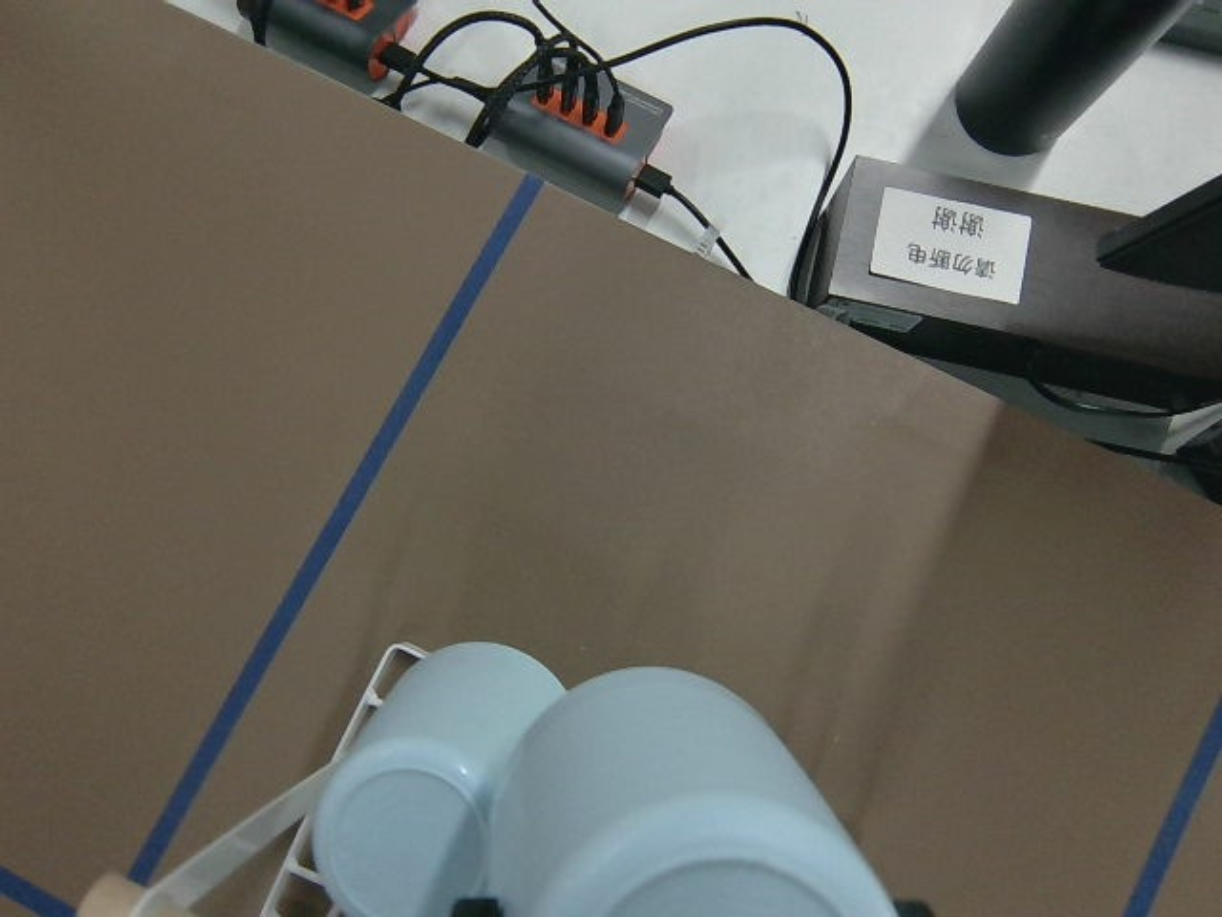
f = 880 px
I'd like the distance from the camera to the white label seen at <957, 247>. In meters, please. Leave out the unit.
0.467
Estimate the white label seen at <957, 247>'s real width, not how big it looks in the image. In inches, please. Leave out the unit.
1.9
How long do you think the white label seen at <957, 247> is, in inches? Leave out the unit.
3.1
